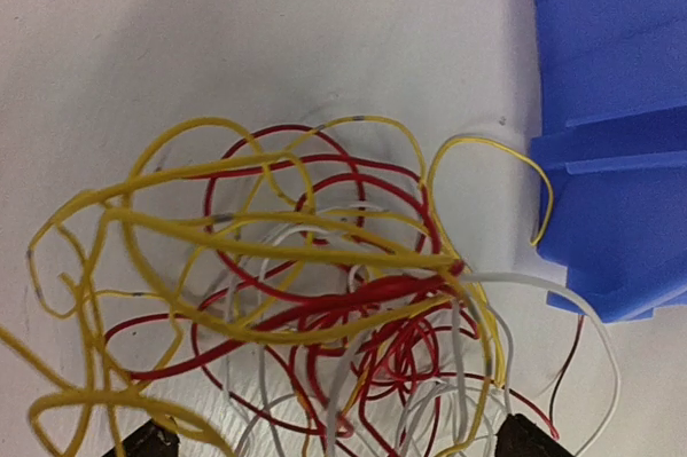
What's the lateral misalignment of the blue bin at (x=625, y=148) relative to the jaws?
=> right 99 millimetres
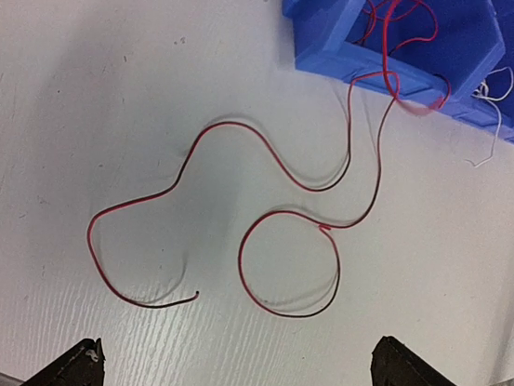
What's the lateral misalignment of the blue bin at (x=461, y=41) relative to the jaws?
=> right 190 millimetres
